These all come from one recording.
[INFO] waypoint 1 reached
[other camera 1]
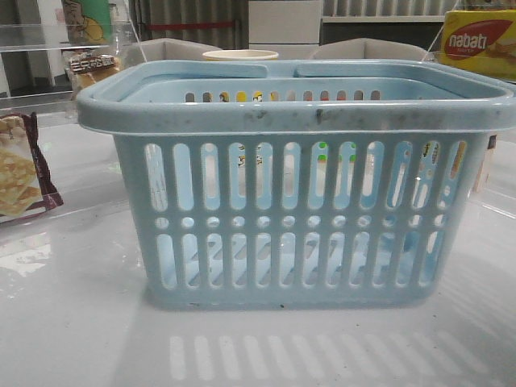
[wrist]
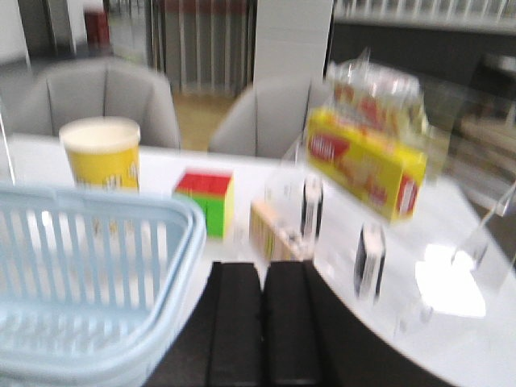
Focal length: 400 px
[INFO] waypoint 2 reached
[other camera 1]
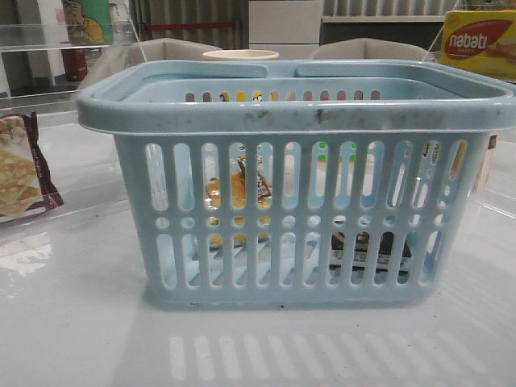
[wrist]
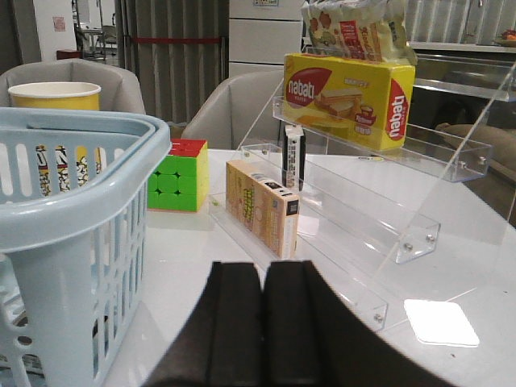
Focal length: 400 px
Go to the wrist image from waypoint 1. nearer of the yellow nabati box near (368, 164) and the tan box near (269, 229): The yellow nabati box
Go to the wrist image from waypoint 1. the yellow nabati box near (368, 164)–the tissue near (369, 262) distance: 0.126 m
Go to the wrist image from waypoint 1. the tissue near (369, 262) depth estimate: 0.444 m
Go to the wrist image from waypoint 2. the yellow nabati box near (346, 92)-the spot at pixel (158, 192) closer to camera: The yellow nabati box near (346, 92)
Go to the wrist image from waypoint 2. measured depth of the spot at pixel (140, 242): 0.360 m
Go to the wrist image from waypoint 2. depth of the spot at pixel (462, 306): 0.429 m
